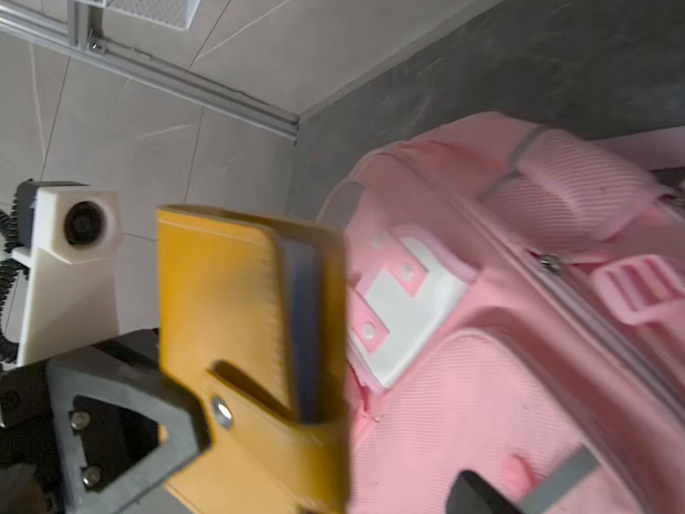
Along the viewing direction, how far away is the surface at <288, 379>? 4.1 inches
Relative to the camera, is the surface at <318, 47> nearer than the bag at <581, 391>? Return a boolean. false
What's the depth of the notebook at <241, 338> in this frame? 4.4 inches
If I'm looking through this camera, how far away is the surface at <424, 88>? 21.5 inches
Is the surface at <639, 135> located more distant from the camera compared to the surface at <344, 427>? Return a boolean. true
Say how far the surface at <603, 237> is from the notebook at <241, 338>. 10.0 inches
How far off is the surface at <572, 460> from whoever took this picture? 9.4 inches
